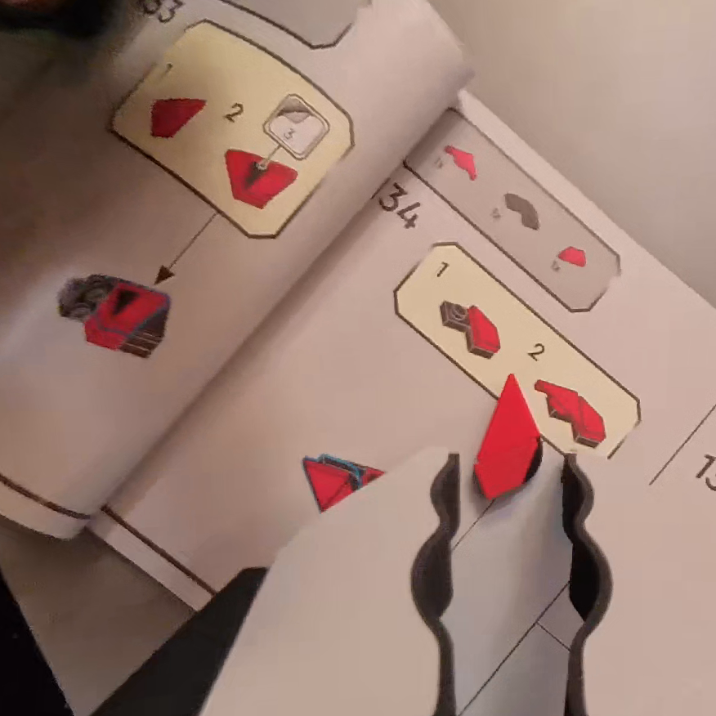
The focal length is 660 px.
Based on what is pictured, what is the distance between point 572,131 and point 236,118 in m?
0.071

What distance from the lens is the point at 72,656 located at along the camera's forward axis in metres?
0.153

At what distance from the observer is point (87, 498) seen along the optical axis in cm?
14.3

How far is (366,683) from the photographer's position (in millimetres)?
72

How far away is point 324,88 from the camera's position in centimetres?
14.6

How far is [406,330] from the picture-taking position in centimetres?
15.3

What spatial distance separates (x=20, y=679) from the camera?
0.507ft

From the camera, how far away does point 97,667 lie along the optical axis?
0.496 feet

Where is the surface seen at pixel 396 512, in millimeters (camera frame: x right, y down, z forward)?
(7, 25, 105)

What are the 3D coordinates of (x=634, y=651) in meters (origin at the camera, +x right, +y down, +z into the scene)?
(0.033, 0.036, 0.070)

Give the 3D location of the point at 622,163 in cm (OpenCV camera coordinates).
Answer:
(6.1, -4.3, 15.2)

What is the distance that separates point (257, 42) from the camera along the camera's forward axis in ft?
0.505

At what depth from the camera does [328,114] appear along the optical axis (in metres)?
0.145
